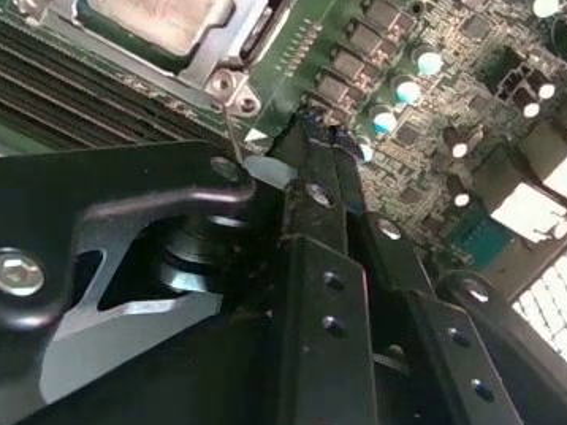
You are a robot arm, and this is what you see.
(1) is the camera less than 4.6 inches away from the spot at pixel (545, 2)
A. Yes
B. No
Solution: B. No
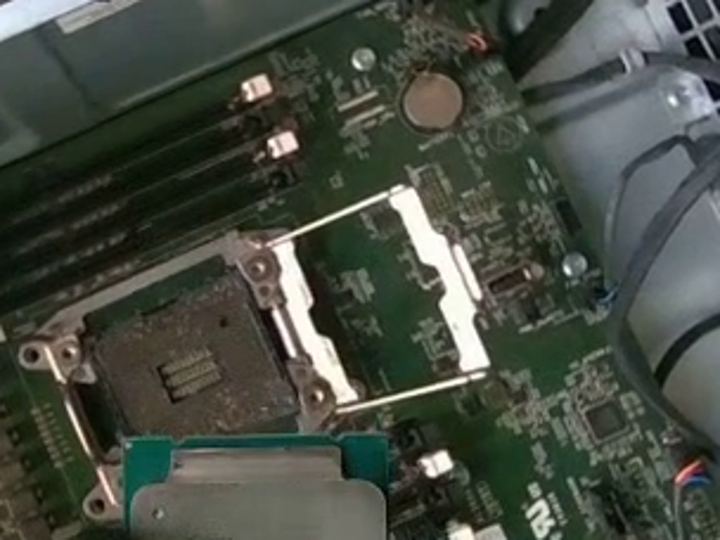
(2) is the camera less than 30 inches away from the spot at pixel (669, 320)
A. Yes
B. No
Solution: A. Yes
